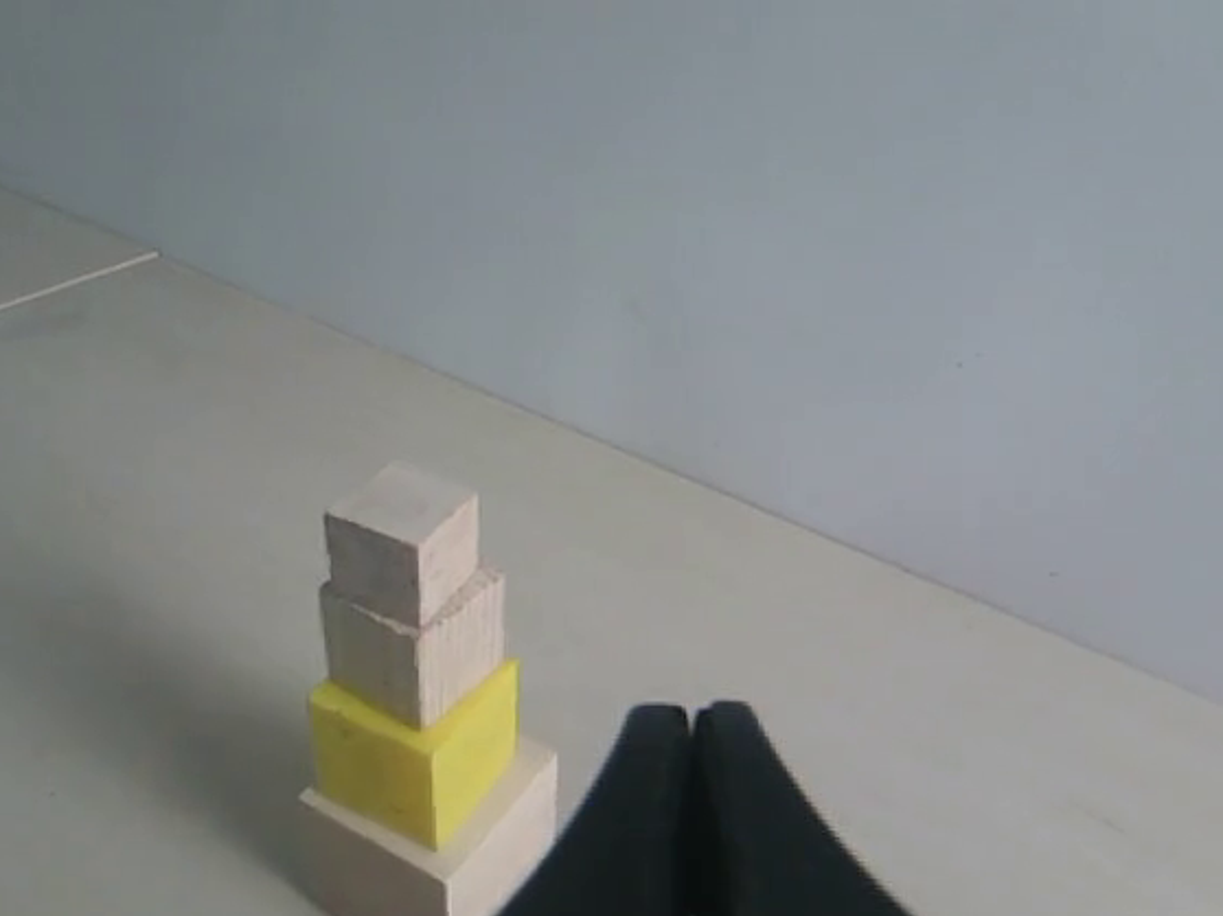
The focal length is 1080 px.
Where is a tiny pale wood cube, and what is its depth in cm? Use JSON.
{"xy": [397, 667], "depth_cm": 40.4}
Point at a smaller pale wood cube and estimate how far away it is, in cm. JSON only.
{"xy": [402, 537], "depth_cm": 37.4}
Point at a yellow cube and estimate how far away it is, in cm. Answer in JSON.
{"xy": [410, 779], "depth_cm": 42.6}
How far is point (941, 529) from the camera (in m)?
0.73
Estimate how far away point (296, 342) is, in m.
0.95
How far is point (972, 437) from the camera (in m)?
0.69
